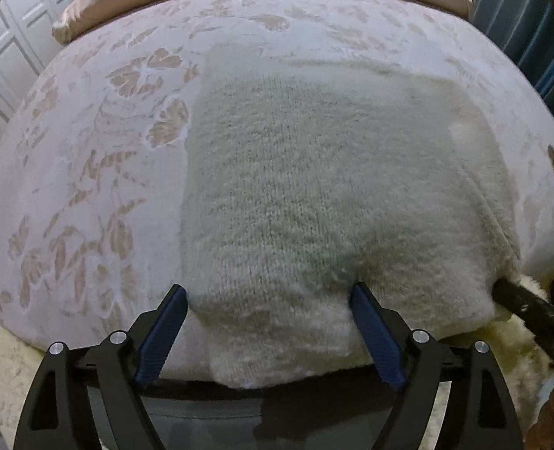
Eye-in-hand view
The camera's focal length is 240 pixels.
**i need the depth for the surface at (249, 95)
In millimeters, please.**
120 millimeters.

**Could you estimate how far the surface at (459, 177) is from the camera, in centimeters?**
11.4 centimeters.

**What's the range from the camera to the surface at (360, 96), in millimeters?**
123 millimeters.

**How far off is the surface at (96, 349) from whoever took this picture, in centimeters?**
5.4 centimeters.

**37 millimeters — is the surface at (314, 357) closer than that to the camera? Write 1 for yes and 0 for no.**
0

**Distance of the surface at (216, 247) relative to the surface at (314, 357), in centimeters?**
6.4 centimeters.

